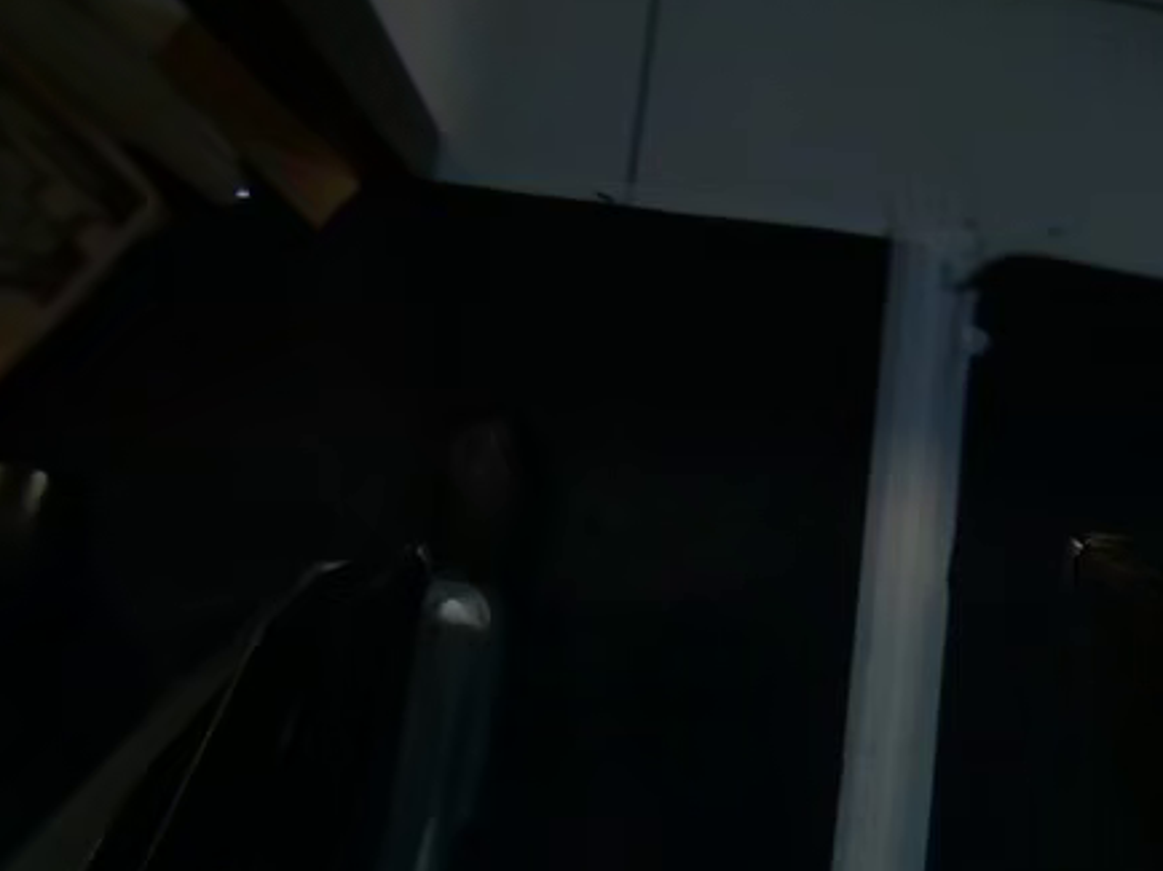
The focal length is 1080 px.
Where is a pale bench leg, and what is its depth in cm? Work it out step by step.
Position in the image: (882, 674)
Endpoints: (853, 646), (941, 655)
Apparent span = sqrt((941 - 853)^2 + (655 - 646)^2) = 88 px
True span ≈ 5.4 cm
Depth = focal length * true span / apparent span = 1080 * 5.4 / 88 = 66.3 cm
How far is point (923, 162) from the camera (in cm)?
68.0
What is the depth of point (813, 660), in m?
0.649
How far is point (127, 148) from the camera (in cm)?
59.8
